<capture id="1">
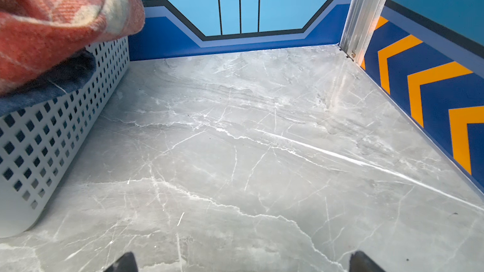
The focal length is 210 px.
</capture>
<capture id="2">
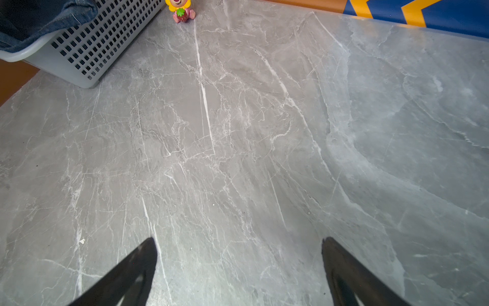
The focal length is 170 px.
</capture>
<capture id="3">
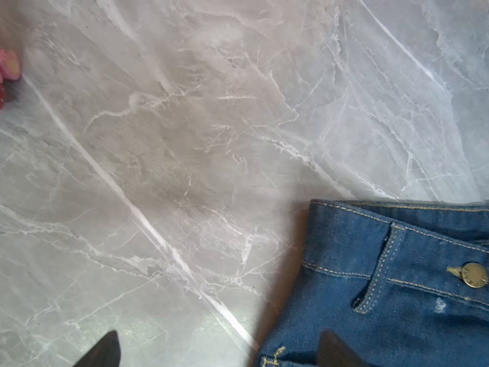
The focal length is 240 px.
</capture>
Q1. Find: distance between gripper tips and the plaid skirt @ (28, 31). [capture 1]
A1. 15.2 centimetres

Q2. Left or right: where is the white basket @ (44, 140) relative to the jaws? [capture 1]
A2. left

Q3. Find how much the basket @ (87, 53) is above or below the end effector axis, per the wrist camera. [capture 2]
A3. up by 9.1 centimetres

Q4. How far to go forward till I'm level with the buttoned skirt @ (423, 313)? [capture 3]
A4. 5.8 centimetres

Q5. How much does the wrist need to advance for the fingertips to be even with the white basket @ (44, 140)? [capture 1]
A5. 10.8 centimetres

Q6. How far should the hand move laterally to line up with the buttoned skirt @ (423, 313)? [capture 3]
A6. right by 14.7 centimetres

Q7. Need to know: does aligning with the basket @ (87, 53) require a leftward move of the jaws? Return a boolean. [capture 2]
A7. true

